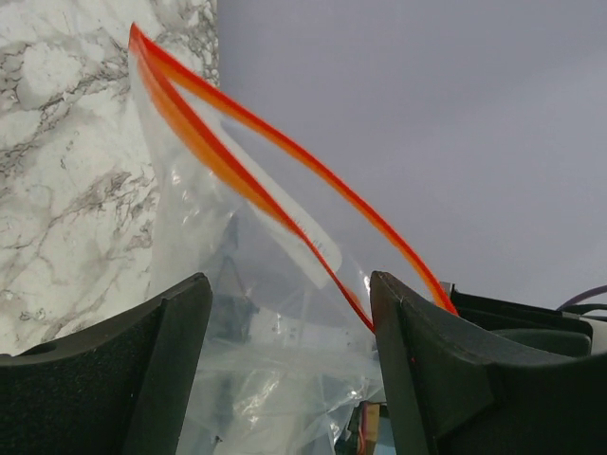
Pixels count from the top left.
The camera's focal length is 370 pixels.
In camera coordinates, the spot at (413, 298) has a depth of 11 centimetres.
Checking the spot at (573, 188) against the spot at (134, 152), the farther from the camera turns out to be the spot at (573, 188).
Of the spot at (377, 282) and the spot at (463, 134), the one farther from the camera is the spot at (463, 134).
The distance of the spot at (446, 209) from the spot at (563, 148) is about 22 centimetres.
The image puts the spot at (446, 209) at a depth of 74 centimetres.
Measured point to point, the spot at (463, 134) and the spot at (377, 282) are 63 centimetres apart.
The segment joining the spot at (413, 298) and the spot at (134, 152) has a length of 46 centimetres.
